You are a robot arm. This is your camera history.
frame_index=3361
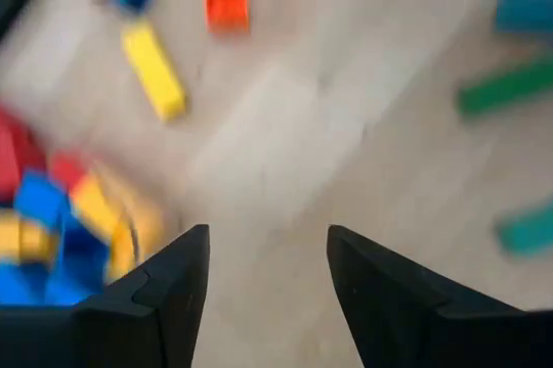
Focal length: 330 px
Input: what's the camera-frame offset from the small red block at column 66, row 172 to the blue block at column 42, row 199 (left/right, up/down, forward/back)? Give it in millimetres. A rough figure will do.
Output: left 21mm, down 20mm, forward 4mm
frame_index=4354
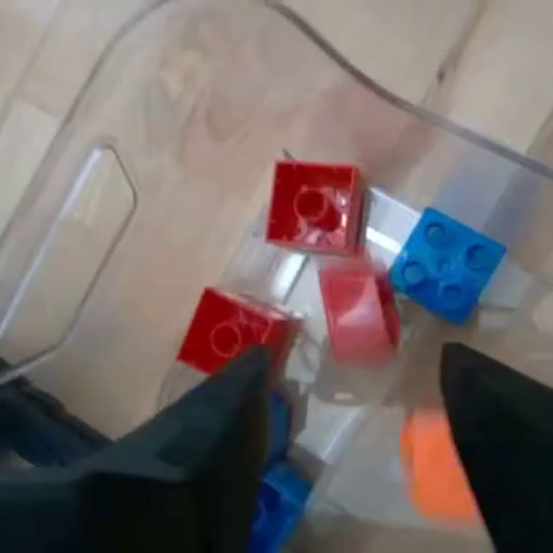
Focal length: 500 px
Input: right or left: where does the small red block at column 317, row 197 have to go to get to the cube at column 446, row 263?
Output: right
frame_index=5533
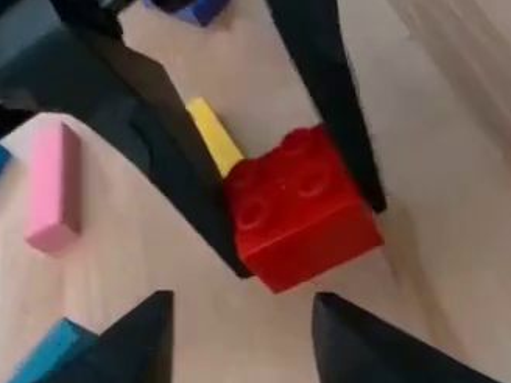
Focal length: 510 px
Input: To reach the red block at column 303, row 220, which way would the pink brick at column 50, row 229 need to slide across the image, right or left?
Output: right
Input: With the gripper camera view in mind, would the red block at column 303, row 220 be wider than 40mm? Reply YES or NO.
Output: NO
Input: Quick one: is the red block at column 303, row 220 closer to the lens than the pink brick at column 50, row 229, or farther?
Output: closer
